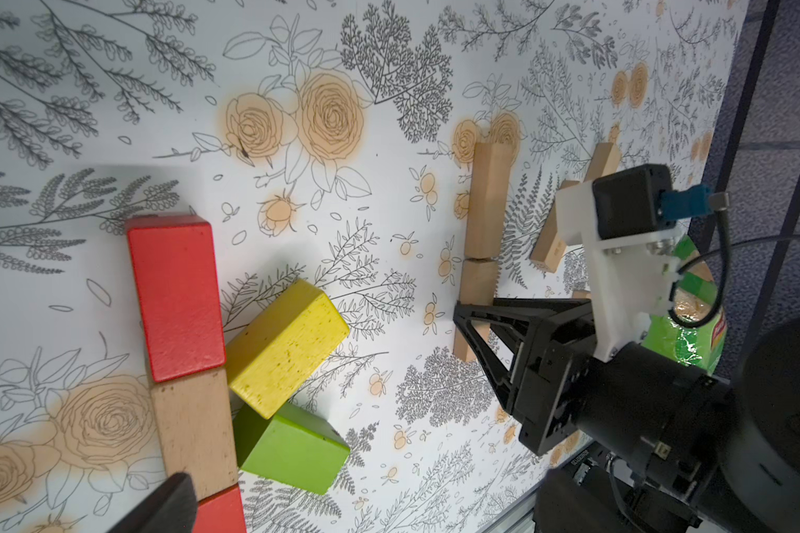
Any idea how wide the yellow block at (288, 340) is?
1. 6.9 cm
2. 3.9 cm
Answer: 2. 3.9 cm
Please report the distance between the lens and the green block at (291, 448).
1. 9.0 cm
2. 18.3 cm
Answer: 2. 18.3 cm
The yellow block at (288, 340) vs the red block at (169, 240), which is nearer the lens?
1. the yellow block
2. the red block
Answer: 2. the red block
